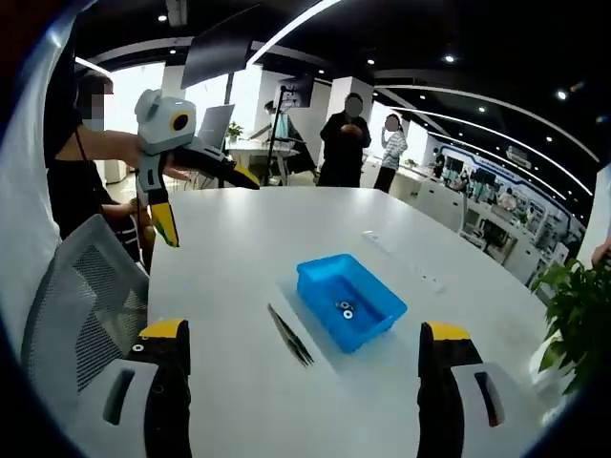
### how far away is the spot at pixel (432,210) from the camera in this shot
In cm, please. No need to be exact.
about 224 centimetres

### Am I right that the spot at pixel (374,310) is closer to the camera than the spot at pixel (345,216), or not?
yes

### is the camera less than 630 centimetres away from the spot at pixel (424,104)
yes

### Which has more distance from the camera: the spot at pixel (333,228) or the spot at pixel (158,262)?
the spot at pixel (333,228)

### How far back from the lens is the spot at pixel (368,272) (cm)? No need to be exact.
about 35 centimetres

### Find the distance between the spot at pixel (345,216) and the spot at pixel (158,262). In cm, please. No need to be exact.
about 59 centimetres

